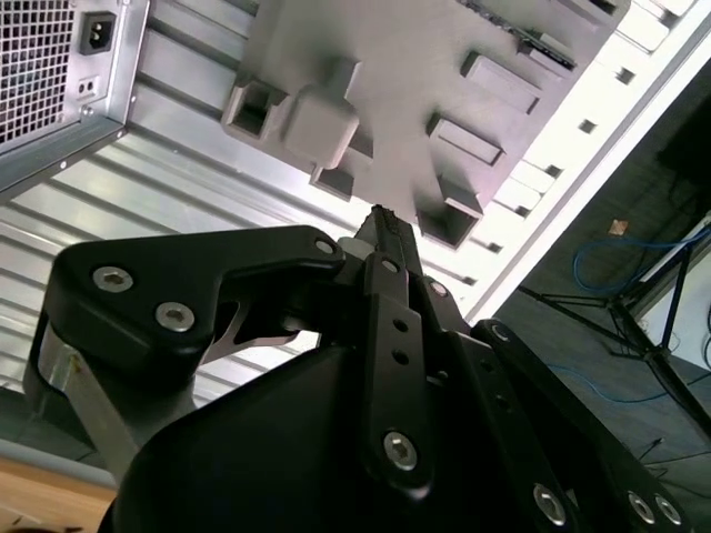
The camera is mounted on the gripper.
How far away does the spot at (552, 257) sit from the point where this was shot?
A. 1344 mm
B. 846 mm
A. 1344 mm
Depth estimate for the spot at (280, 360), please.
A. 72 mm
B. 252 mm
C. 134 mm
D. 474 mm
D. 474 mm
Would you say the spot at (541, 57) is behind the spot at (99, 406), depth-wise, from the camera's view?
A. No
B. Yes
B. Yes
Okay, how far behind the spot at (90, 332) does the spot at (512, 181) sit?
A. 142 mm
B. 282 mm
B. 282 mm
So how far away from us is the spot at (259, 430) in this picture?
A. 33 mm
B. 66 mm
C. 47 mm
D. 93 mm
B. 66 mm
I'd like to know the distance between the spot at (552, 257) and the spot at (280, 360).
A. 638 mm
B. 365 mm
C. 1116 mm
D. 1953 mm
C. 1116 mm
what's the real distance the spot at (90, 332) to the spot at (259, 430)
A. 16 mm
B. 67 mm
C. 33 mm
C. 33 mm
